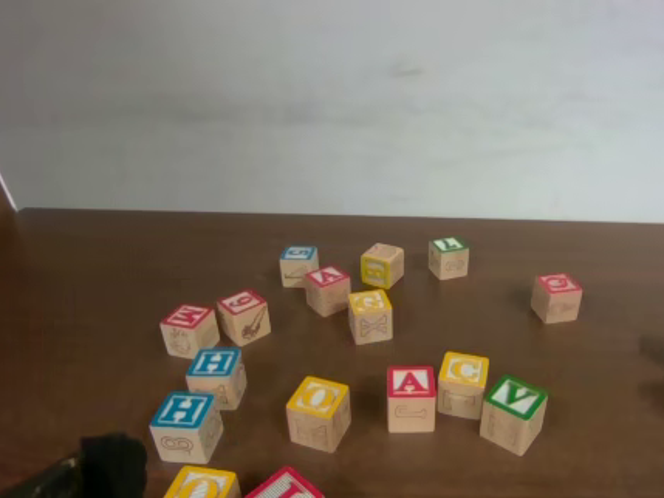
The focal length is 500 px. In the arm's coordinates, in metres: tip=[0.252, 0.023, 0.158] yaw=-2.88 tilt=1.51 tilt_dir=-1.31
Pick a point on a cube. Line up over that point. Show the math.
Cube: pixel (184, 426)
Spot straight below the gripper: below the picture
Error right in the picture ≈ -0.118 m
Error up in the picture ≈ 0.142 m
Picture right, in the arm's axes = (cos(yaw), sin(yaw)) = (cos(-2.88), sin(-2.88)) = (-0.966, -0.259)
Picture up, in the arm's axes = (-sin(yaw), cos(yaw)) = (0.259, -0.966)
Move = error right × picture right + error up × picture up = -0.118 × (-0.966, -0.259) + 0.142 × (0.259, -0.966) = (0.151, -0.107) m
Target = tip + move = (0.252, 0.023) + (0.151, -0.107) = (0.403, -0.084) m
Distance to move = √(0.151² + (-0.107)²) = 0.185 m
Lined up before moving (within 0.02 m)? 0.185 ≥ 0.02, so no
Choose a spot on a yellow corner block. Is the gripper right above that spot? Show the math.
Yellow corner block: pixel (195, 495)
Spot straight below the gripper: below the picture
Error right in the picture ≈ -0.097 m
Error up in the picture ≈ 0.098 m
Picture right, in the arm's axes = (cos(yaw), sin(yaw)) = (cos(-2.88), sin(-2.88)) = (-0.966, -0.259)
Picture up, in the arm's axes = (-sin(yaw), cos(yaw)) = (0.259, -0.966)
Move = error right × picture right + error up × picture up = -0.097 × (-0.966, -0.259) + 0.098 × (0.259, -0.966) = (0.119, -0.070) m
Target = tip + move = (0.252, 0.023) + (0.119, -0.070) = (0.371, -0.047) m
Distance to move = √(0.119² + (-0.070)²) = 0.138 m
Lined up (within 0.02 m)? 0.138 ≥ 0.02, so no
